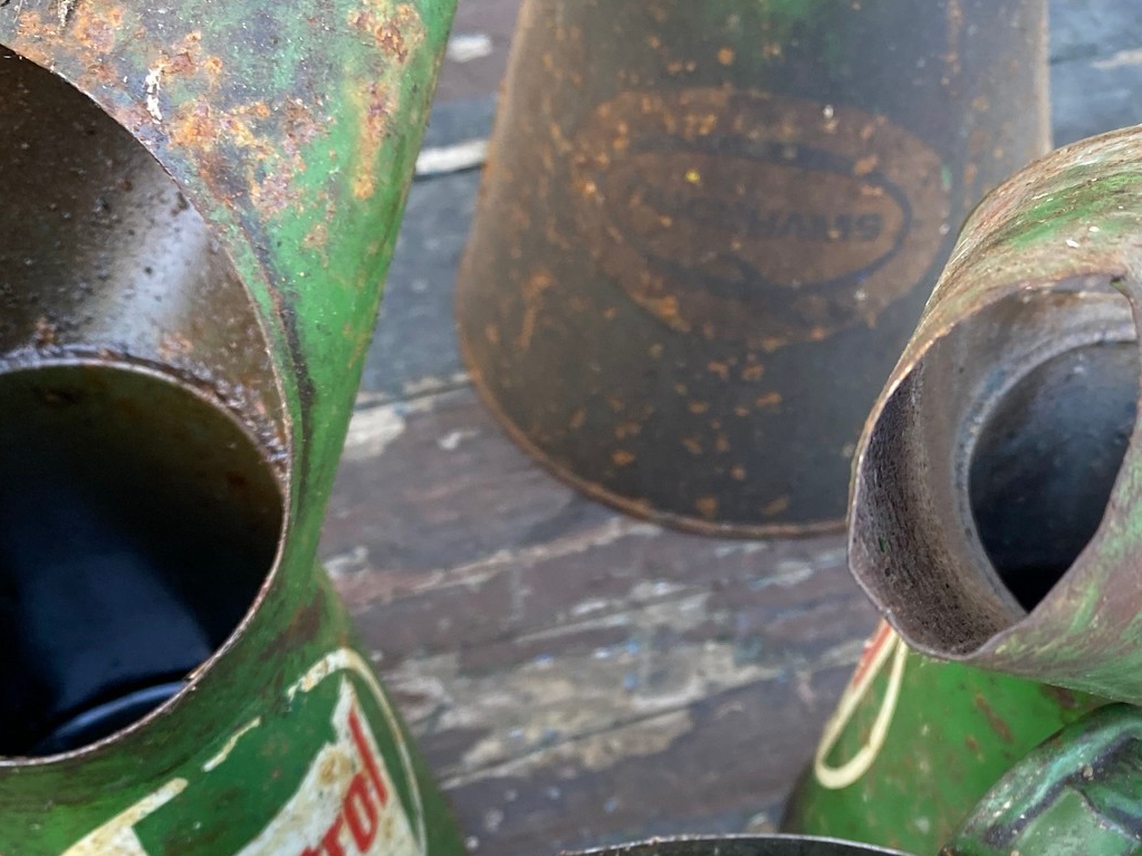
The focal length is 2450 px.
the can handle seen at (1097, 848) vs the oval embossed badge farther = The oval embossed badge
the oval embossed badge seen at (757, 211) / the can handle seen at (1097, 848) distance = 9.9 inches
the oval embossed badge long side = 3.7 inches
